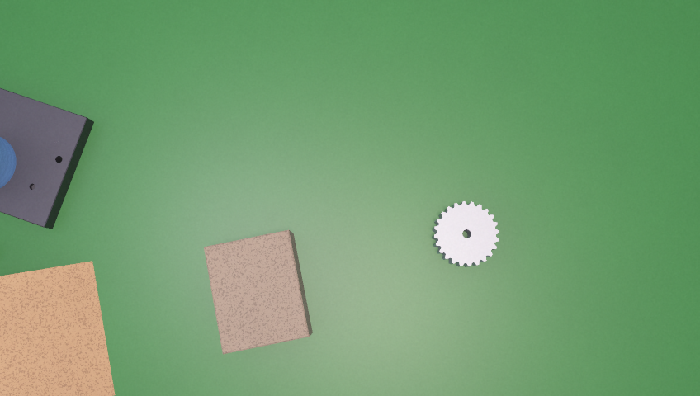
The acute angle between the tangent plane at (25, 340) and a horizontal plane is 27 deg.
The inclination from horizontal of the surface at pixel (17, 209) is 0 deg.
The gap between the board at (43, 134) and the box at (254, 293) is 11.2 centimetres.
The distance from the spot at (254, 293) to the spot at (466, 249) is 14.4 centimetres.
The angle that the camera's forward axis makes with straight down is 7 deg.
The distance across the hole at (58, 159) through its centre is 0.5 centimetres.
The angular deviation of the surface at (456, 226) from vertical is 90 deg.
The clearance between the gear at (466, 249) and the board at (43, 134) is 25.1 centimetres.
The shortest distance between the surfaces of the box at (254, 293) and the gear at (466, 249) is 9.3 centimetres.
